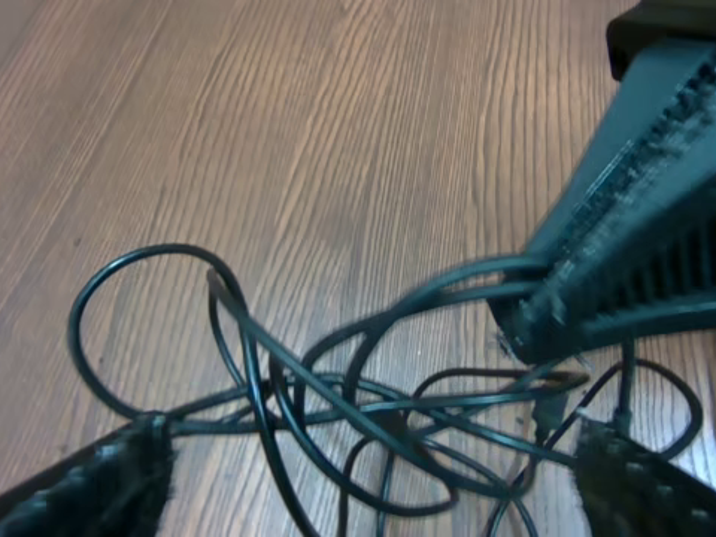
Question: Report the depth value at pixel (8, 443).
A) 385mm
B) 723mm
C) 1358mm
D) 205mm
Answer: A

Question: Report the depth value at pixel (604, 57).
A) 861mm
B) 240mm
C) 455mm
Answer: C

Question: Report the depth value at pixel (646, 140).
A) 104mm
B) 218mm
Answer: A

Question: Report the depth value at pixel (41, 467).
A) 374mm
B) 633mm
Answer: A

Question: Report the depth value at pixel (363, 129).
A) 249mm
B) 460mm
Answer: B

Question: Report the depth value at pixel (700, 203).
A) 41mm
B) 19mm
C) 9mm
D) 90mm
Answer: D

